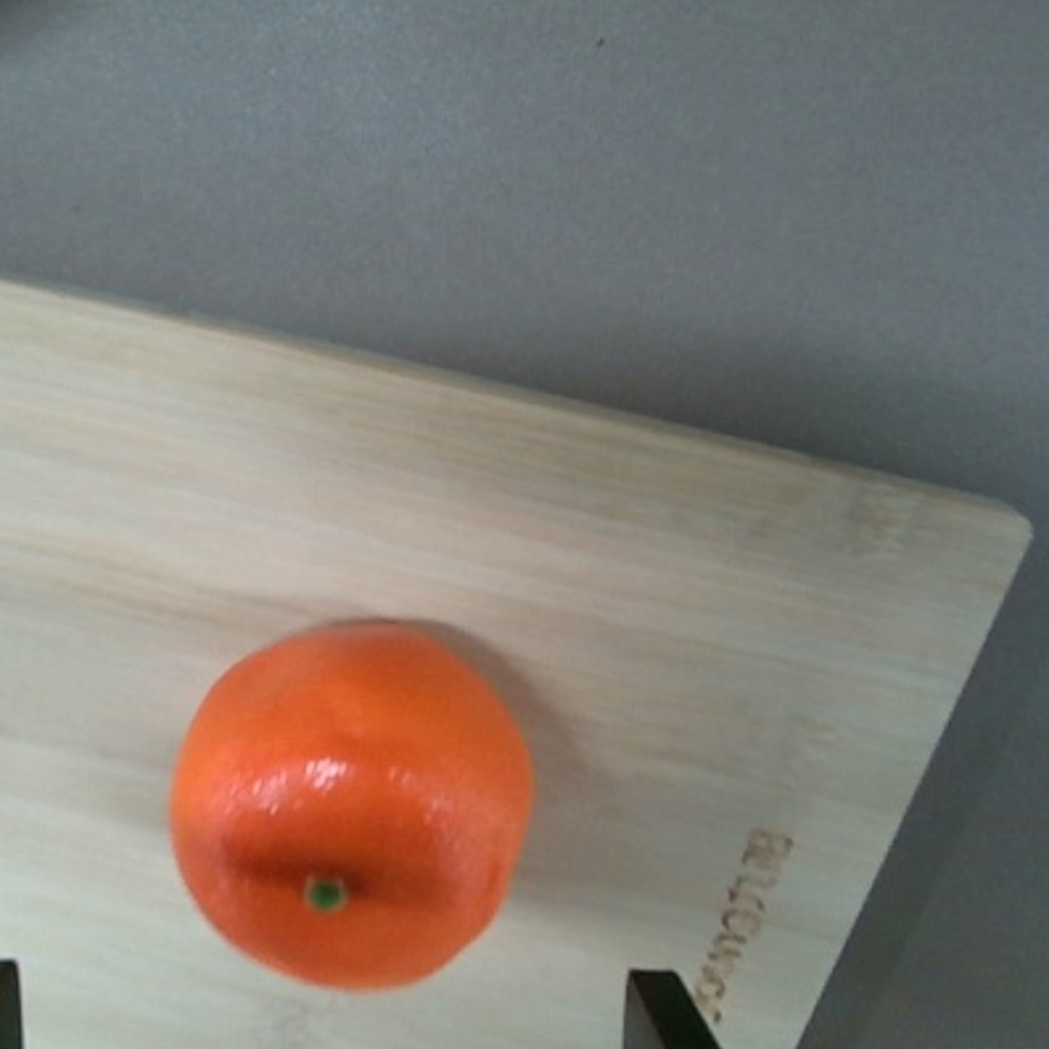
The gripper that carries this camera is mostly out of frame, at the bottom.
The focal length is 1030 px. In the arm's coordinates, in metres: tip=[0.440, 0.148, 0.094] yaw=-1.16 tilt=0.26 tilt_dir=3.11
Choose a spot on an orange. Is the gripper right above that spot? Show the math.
Orange: at (350, 796)
Going straight down, the gripper lands at: (354, 905)
Error right in the image ≈ 0.001 m
Error up in the image ≈ 0.024 m
Image right, in the arm's axes = (cos(yaw), sin(yaw)) = (cos(-1.16), sin(-1.16)) = (0.399, -0.917)
Image up, in the arm's axes = (-sin(yaw), cos(yaw)) = (0.917, 0.399)
Move = error right × image right + error up × image up = 0.001 × (0.399, -0.917) + 0.024 × (0.917, 0.399) = (0.022, 0.009) m
Target = tip + move = (0.440, 0.148) + (0.022, 0.009) = (0.462, 0.157) m
Distance to move = √(0.022² + 0.009²) = 0.024 m
Lined up (within 0.02 m)? 0.024 ≥ 0.02, so no
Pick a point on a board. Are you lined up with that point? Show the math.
Board: at (328, 492)
Going straight down, the gripper lands at: (354, 905)
Error right in the image ≈ -0.011 m
Error up in the image ≈ 0.070 m
Image right, in the arm's axes = (cos(yaw), sin(yaw)) = (cos(-1.16), sin(-1.16)) = (0.399, -0.917)
Image up, in the arm's axes = (-sin(yaw), cos(yaw)) = (0.917, 0.399)
Move = error right × image right + error up × image up = -0.011 × (0.399, -0.917) + 0.070 × (0.917, 0.399) = (0.060, 0.038) m
Target = tip + move = (0.440, 0.148) + (0.060, 0.038) = (0.500, 0.186) m
Distance to move = √(0.060² + 0.038²) = 0.071 m
Lined up (within 0.02 m)? 0.071 ≥ 0.02, so no
